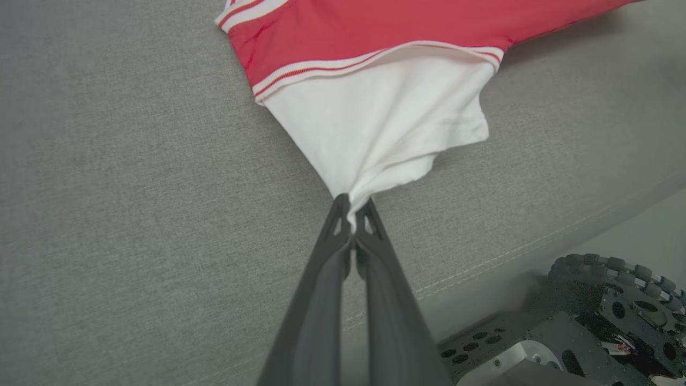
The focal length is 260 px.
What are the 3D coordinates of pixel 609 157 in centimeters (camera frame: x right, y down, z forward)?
(23.3, -2.2, 21.8)

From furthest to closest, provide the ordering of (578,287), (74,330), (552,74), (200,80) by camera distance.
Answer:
(578,287), (552,74), (200,80), (74,330)

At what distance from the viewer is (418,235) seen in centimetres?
17.3

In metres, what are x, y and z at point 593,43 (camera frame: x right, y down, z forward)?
(0.259, -0.144, 0.256)

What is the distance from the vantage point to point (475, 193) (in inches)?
7.33

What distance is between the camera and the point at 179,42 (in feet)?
0.585

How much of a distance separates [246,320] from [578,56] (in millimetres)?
361

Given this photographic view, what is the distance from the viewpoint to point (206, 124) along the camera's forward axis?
0.538 ft

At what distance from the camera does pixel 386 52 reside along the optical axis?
0.179 m

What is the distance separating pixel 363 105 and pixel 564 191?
17.8cm

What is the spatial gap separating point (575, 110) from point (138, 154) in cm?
33.6

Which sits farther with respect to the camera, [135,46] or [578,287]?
[578,287]

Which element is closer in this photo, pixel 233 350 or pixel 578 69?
pixel 233 350

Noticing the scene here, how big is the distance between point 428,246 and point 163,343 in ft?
0.539

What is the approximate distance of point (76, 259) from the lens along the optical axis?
0.134 metres

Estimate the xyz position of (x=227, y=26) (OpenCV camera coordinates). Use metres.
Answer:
(-0.081, -0.110, 0.181)

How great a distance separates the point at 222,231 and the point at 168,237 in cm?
2.9

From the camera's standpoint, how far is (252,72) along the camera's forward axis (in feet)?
0.568

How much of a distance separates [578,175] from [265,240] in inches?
9.76

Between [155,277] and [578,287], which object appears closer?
[155,277]

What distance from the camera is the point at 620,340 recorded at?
33.7 centimetres

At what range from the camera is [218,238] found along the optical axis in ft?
0.489

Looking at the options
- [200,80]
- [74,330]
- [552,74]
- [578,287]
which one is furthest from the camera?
[578,287]
